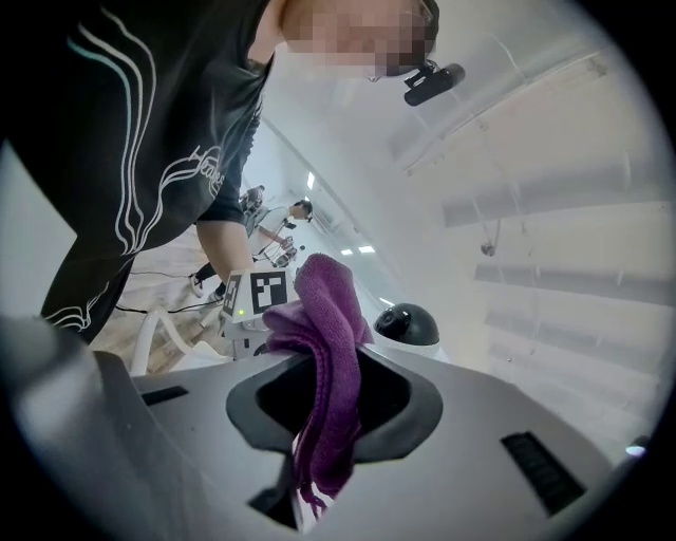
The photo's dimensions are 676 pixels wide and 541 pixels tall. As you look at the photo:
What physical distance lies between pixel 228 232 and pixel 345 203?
242.2 cm

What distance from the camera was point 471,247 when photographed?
2.609 m

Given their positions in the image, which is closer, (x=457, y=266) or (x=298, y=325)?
(x=298, y=325)

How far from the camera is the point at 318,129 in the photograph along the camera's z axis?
221.1cm

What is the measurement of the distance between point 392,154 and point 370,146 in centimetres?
41.7

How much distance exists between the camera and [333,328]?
0.089 m

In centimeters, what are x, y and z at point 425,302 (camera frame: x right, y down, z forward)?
(183.1, 73.7, 304.3)

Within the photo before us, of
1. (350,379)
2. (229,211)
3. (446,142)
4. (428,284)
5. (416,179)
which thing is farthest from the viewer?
(428,284)

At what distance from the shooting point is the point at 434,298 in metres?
3.065

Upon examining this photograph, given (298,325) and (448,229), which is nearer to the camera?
(298,325)

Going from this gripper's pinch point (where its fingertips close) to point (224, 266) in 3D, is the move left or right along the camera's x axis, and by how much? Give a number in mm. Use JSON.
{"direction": "left", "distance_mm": 228}

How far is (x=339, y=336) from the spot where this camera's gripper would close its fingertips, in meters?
0.023

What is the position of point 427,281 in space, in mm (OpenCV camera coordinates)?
(1815, 287, 2966)

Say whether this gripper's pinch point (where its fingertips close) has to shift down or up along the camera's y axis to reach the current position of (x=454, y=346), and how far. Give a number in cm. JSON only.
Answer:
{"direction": "down", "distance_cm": 202.6}

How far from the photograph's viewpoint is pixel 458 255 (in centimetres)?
301.2

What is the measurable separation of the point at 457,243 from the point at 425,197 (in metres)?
1.189

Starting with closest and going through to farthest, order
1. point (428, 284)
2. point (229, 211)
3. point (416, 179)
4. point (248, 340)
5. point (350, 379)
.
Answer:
point (350, 379) → point (248, 340) → point (229, 211) → point (416, 179) → point (428, 284)

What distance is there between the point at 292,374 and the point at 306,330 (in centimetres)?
2.7

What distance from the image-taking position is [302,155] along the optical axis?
88.66 inches

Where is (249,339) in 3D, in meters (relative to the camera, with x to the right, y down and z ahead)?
(-0.117, 0.097, 0.187)

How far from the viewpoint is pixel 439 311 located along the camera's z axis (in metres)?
3.144

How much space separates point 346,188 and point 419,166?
128.4 cm

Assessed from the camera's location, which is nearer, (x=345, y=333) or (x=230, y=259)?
(x=345, y=333)

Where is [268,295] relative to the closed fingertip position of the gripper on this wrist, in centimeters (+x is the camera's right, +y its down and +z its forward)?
(-8.1, -1.7, 8.9)

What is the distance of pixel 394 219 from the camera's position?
265.4cm

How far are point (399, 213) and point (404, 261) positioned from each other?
0.865m

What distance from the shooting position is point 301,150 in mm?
2233
